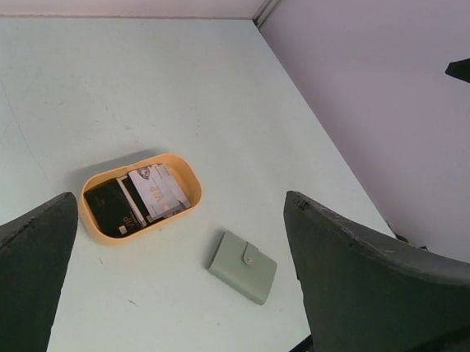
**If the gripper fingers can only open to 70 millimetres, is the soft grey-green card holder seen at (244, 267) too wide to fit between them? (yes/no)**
Yes.

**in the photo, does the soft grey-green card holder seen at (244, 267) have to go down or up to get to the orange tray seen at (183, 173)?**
Up.

